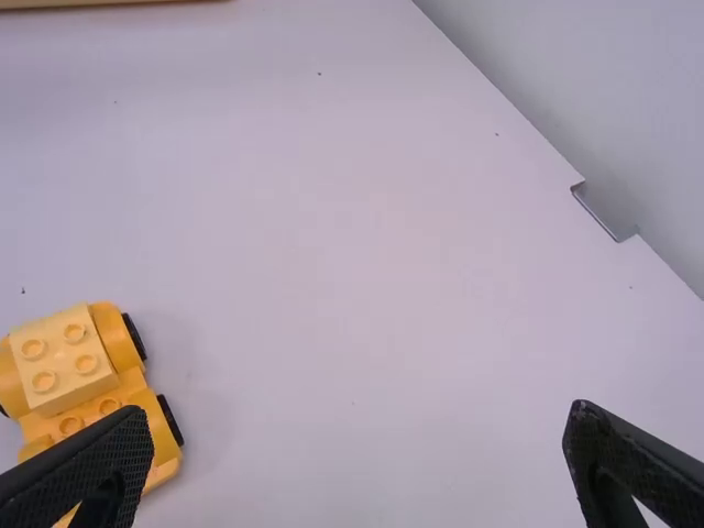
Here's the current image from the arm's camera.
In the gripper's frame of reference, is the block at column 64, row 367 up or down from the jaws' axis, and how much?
It's 4 cm down.
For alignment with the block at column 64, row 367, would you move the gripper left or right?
The block at column 64, row 367? left.
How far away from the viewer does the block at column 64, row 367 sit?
Looks like 18 cm.
